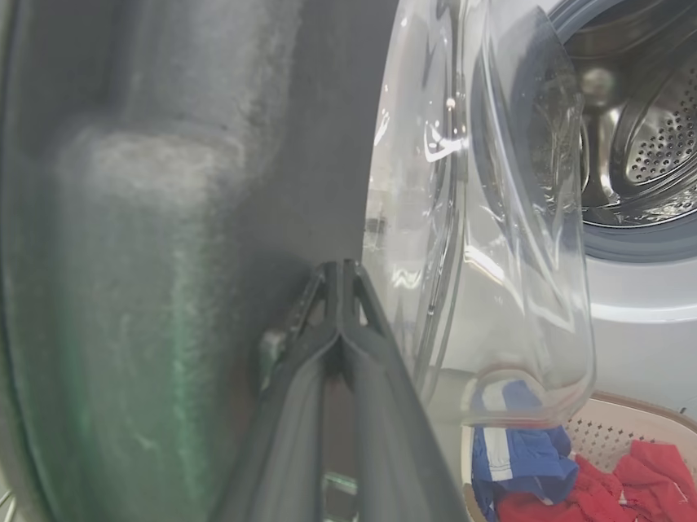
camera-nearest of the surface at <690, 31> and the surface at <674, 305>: the surface at <674, 305>
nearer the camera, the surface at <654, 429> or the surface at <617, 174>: the surface at <654, 429>
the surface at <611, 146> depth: 30.1in
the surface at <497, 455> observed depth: 18.1in
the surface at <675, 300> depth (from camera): 19.6in
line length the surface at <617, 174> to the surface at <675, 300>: 15.5in
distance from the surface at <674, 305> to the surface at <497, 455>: 12.0in
